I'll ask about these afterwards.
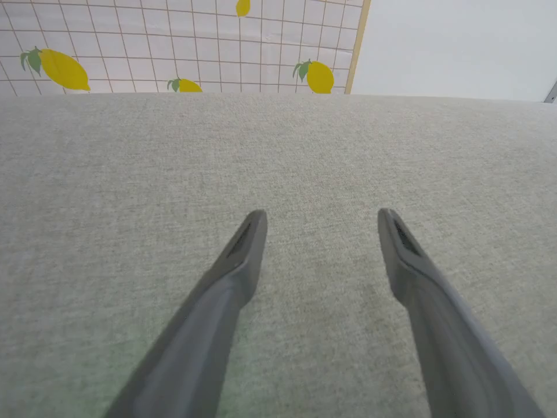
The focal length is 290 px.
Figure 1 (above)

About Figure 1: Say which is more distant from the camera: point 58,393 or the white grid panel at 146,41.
white grid panel at 146,41
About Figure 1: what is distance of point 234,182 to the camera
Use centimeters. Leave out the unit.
15
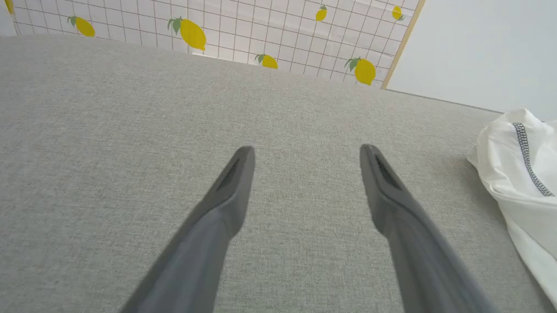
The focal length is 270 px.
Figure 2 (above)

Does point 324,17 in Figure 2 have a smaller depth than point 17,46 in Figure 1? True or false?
false
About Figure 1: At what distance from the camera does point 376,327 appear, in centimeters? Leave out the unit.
10
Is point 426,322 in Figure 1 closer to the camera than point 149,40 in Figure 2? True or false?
true
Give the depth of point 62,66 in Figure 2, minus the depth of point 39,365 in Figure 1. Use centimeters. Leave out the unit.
23
